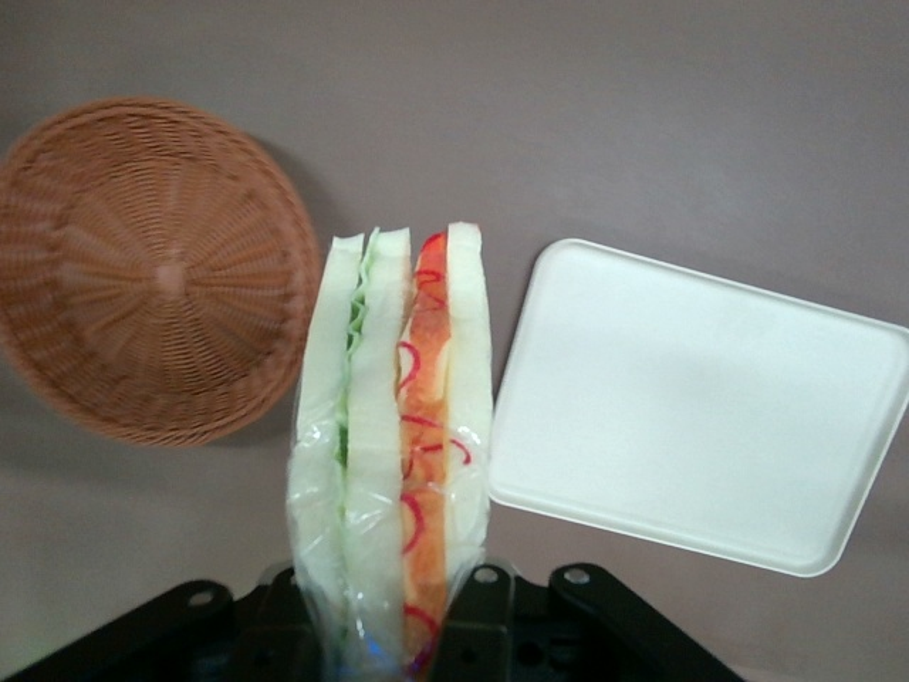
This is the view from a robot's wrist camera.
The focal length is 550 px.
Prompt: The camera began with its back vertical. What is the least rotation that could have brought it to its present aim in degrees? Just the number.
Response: 80

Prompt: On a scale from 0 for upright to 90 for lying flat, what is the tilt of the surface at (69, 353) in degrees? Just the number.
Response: 32

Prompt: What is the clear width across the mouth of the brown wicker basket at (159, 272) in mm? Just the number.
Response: 274

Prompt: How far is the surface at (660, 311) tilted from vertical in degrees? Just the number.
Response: 90

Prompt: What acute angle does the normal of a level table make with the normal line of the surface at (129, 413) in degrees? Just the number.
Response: 61

